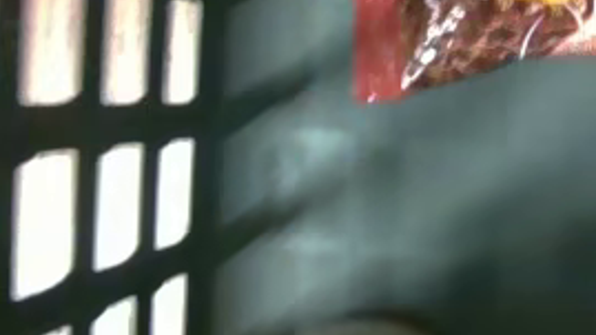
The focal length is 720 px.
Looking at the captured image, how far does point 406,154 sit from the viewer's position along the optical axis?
0.20 metres

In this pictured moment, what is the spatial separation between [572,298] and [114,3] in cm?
13.8

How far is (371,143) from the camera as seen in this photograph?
7.94 inches

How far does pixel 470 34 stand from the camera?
0.589 feet

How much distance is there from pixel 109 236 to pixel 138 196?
0.01 m

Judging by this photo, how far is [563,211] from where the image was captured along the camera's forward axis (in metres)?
0.19

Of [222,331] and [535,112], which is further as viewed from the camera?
[222,331]

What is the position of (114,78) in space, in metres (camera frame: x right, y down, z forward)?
(-0.038, -0.019, 0.161)

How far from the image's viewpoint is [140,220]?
0.18 m

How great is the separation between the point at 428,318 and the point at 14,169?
0.12m

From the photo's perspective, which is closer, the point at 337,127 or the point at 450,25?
the point at 450,25

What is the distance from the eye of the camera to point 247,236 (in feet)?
0.69

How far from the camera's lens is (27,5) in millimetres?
135

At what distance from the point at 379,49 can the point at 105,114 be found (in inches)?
2.82

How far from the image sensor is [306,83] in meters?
0.20

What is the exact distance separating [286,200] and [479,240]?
55 mm

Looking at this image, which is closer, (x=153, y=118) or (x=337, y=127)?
(x=153, y=118)

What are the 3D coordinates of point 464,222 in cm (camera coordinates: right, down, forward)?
(4.7, 1.6, 19.8)

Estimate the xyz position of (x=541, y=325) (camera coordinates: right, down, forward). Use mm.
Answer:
(68, 44, 194)

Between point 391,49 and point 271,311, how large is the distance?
3.21 inches

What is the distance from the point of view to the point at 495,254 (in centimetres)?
19.7
